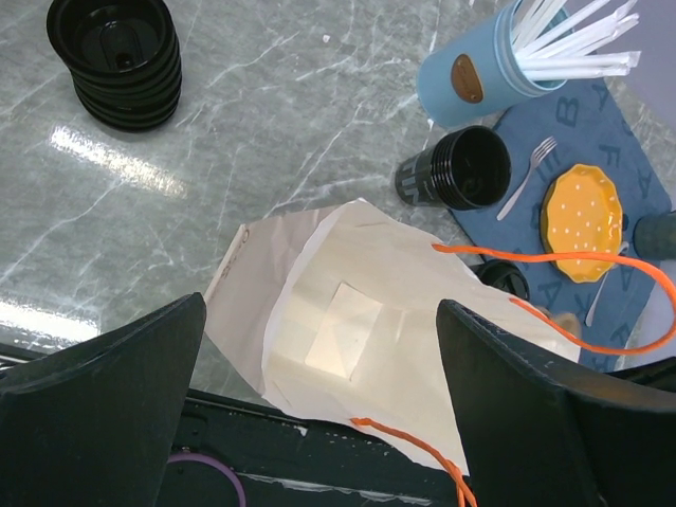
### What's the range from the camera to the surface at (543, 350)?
~3.7 in

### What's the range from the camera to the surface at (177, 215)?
~16.9 in

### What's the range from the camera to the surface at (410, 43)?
~21.8 in

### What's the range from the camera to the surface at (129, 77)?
~12.4 in

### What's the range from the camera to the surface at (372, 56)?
~20.8 in

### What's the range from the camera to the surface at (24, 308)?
~14.7 in

